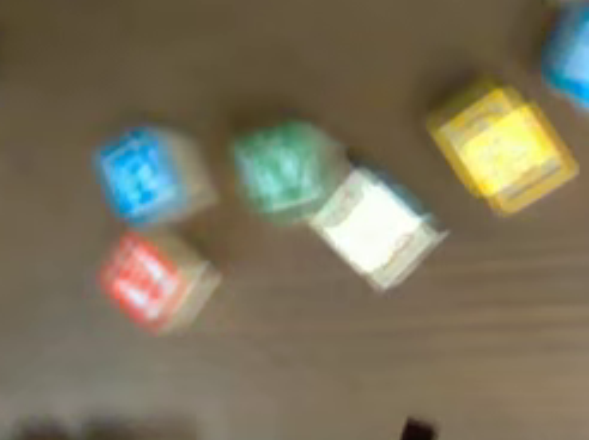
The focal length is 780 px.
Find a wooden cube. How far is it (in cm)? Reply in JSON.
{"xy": [499, 144], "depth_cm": 27.5}
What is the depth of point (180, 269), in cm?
33.3
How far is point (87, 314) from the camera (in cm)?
37.7
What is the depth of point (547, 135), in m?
0.298
